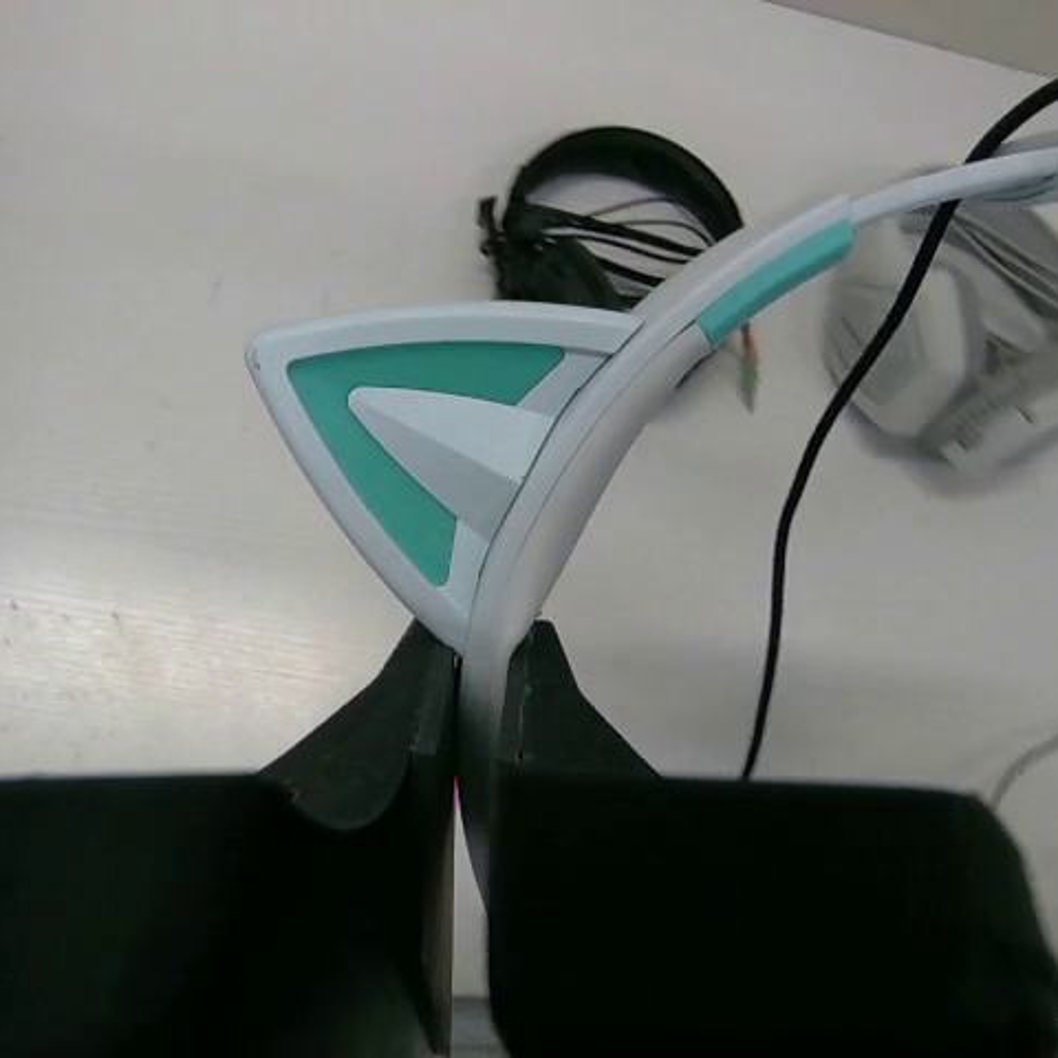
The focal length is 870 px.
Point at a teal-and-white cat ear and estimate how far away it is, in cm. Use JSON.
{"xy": [415, 430], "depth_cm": 11.8}
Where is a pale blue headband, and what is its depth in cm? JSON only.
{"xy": [768, 265], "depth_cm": 10.9}
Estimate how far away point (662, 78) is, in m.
0.612
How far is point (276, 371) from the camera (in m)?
0.115
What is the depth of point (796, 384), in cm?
57.5
